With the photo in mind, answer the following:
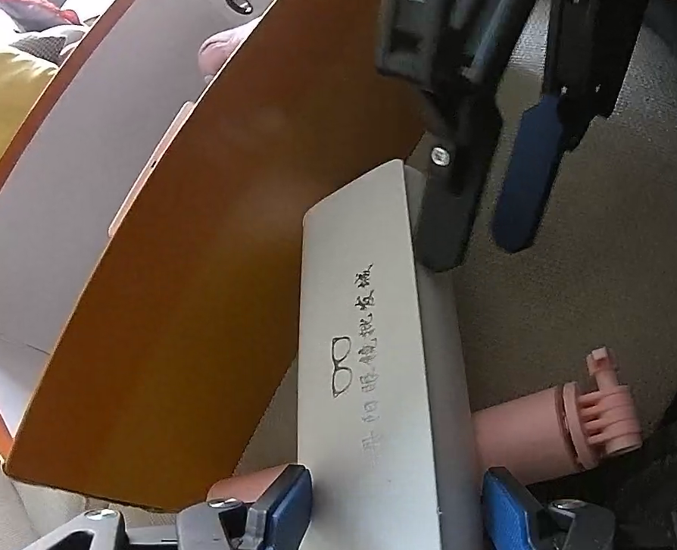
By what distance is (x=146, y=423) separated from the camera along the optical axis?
21.2cm

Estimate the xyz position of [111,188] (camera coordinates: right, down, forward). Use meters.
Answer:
(-0.155, -0.063, 0.366)

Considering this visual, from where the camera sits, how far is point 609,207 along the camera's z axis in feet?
0.643

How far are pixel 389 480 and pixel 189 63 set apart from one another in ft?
1.121

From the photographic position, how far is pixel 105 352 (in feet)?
0.631

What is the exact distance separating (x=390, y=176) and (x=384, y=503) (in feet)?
0.361

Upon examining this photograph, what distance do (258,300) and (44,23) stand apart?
66.67 inches

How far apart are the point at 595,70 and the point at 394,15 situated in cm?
6.8

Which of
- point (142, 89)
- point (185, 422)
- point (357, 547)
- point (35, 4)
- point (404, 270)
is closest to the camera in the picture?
point (357, 547)

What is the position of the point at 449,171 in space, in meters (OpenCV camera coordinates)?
(0.031, -0.030, 0.160)

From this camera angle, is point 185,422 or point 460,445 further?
point 185,422

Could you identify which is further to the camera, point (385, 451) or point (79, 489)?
point (79, 489)

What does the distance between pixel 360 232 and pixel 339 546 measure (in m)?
0.102

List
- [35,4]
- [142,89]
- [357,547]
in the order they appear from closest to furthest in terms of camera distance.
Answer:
1. [357,547]
2. [142,89]
3. [35,4]

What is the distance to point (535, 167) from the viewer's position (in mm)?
171

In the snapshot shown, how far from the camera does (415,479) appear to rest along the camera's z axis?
0.131m

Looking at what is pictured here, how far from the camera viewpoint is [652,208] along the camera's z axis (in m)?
0.186

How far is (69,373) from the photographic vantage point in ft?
0.599

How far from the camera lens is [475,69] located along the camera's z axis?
0.137m

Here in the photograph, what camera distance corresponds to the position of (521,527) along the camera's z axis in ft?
0.314

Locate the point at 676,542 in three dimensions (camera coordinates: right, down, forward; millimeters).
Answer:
(53, 41, 71)

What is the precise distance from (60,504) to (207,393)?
21.3 centimetres

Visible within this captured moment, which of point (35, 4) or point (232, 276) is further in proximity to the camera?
point (35, 4)
